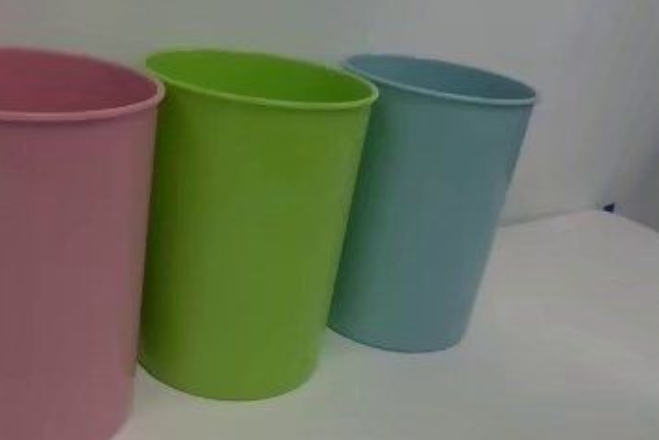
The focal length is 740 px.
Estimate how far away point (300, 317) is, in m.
0.529
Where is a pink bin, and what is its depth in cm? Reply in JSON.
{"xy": [10, 231], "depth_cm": 37.5}
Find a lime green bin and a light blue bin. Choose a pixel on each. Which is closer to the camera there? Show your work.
Lime green bin: at (253, 184), depth ≈ 46.6 cm
Light blue bin: at (437, 163), depth ≈ 55.9 cm
Compare the depths: 46.6 < 55.9
Answer: lime green bin
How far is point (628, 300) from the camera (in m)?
0.790
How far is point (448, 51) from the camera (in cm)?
74.9
